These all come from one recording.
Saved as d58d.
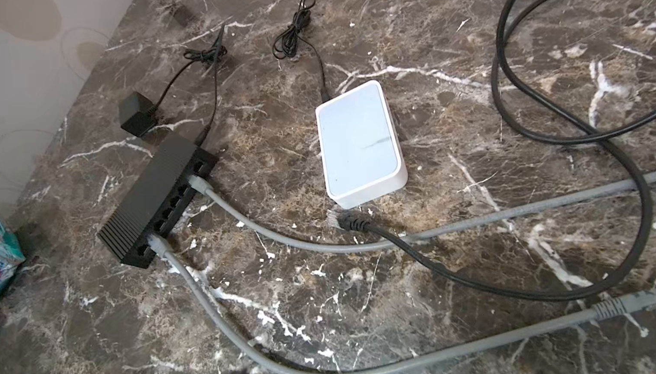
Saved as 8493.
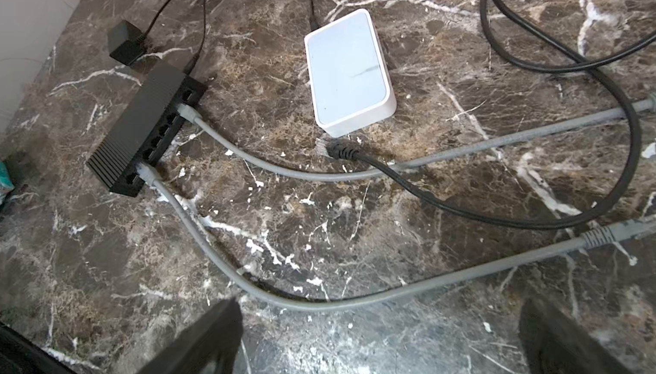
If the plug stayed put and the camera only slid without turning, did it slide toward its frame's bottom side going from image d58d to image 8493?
yes
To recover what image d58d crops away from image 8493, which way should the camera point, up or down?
down
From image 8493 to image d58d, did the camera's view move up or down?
up
